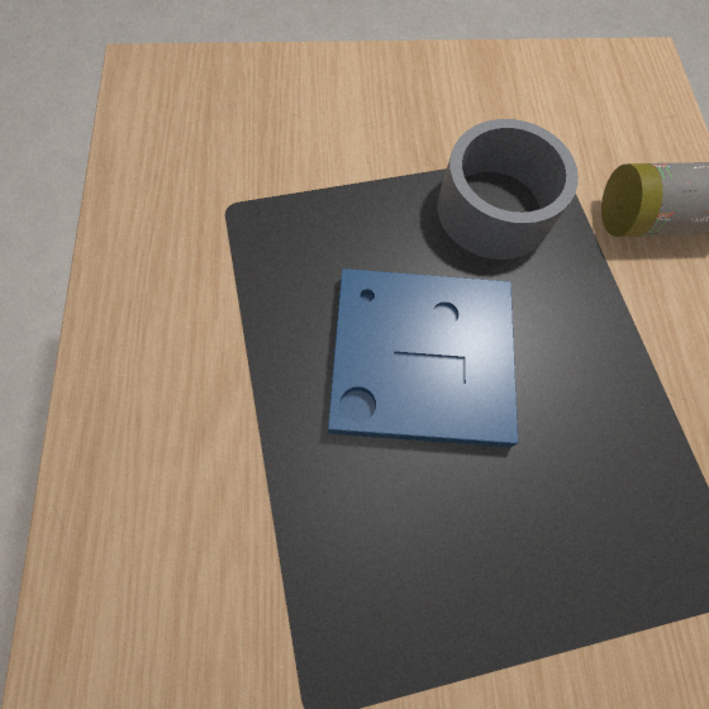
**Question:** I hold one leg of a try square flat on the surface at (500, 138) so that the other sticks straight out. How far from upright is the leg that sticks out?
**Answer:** 90 deg

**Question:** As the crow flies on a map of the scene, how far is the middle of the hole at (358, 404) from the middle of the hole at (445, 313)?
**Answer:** 9.2 cm

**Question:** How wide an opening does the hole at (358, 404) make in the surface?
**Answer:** 2.4 cm

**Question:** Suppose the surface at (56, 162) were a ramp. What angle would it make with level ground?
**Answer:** 0 deg

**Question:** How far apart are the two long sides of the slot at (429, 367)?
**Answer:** 2.0 cm

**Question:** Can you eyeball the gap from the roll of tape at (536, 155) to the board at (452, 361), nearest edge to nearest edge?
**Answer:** 2.7 cm

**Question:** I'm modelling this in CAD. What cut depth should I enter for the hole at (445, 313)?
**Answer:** 0.5 cm

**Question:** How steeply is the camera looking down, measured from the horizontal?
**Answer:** 70 deg

